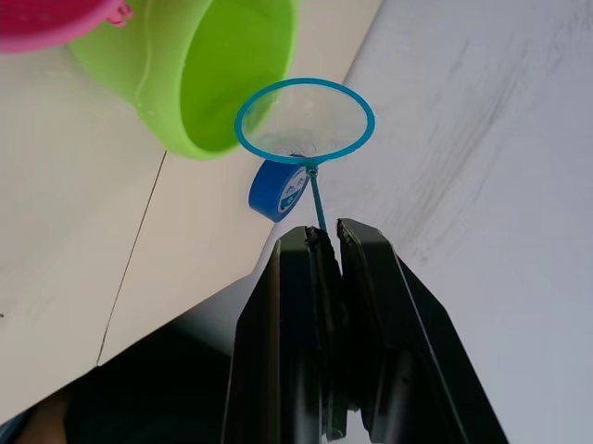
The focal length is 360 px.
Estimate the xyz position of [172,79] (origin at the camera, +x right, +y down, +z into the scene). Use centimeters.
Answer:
(-5.4, -6.2, 15.8)

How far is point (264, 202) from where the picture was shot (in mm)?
504

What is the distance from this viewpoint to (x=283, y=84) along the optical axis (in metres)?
0.216

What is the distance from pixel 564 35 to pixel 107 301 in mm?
703

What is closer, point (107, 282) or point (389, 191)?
point (107, 282)

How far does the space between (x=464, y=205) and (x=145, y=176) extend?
1.678ft

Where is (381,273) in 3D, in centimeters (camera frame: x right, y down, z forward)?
(1.6, 1.0, 6.8)

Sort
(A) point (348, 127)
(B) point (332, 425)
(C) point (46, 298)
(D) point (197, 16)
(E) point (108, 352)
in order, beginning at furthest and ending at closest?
(E) point (108, 352) → (C) point (46, 298) → (A) point (348, 127) → (D) point (197, 16) → (B) point (332, 425)

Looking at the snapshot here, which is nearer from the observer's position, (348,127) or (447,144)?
(348,127)

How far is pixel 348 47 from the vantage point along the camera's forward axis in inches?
22.90

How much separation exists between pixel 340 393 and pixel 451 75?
63.5cm

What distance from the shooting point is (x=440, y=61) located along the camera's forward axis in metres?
0.589

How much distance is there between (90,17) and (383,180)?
57.9 centimetres

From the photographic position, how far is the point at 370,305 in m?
0.063

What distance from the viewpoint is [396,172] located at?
0.640 m

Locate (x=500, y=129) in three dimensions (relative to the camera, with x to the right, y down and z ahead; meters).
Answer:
(0.327, -0.146, 0.576)

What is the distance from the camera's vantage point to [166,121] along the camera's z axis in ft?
0.575

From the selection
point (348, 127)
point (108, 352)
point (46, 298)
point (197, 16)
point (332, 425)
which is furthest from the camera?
point (108, 352)

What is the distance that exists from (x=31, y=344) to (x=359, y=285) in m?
0.332

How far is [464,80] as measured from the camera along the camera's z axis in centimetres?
58.2

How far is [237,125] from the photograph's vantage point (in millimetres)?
198

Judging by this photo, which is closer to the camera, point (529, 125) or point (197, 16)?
point (197, 16)

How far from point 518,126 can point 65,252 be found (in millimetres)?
626
